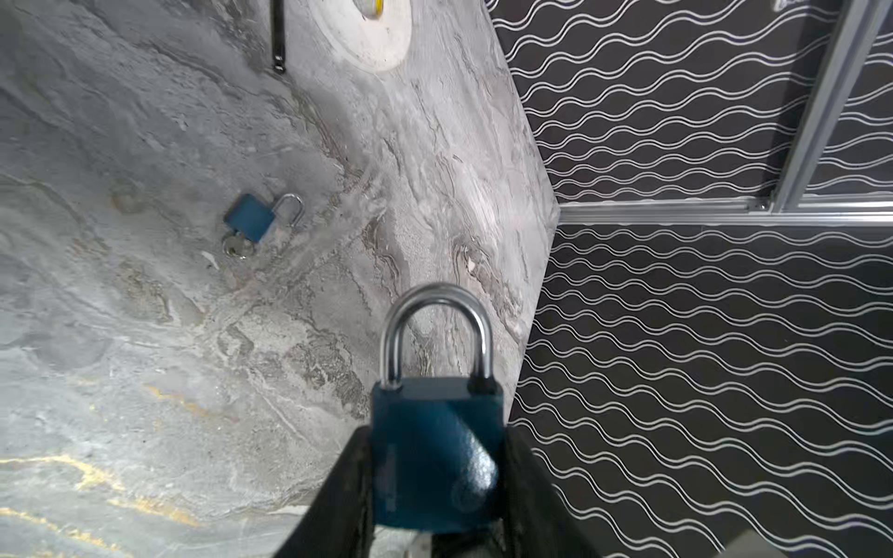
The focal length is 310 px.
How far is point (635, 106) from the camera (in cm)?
54.6
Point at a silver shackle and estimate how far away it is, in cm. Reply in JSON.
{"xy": [438, 293], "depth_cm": 8.7}
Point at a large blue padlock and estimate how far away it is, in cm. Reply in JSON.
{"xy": [438, 428], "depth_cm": 8.1}
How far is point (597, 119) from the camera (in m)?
0.590
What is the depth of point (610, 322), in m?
0.653
